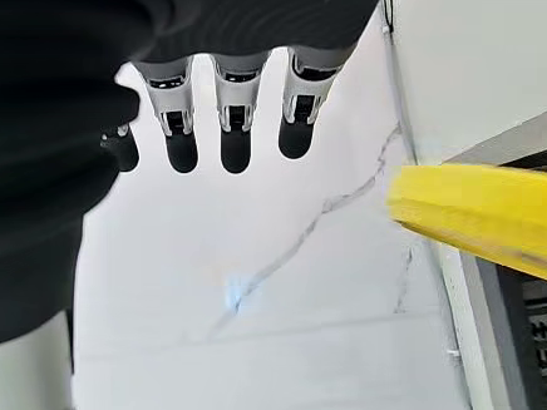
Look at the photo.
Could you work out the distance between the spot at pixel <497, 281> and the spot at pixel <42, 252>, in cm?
37.6 cm
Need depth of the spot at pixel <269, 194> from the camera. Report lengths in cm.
54.3 cm
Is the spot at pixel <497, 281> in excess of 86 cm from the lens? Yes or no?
no
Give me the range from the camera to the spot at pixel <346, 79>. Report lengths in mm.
523 mm
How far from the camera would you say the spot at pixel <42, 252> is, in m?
0.057 m
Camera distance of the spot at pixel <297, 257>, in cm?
54.0 cm
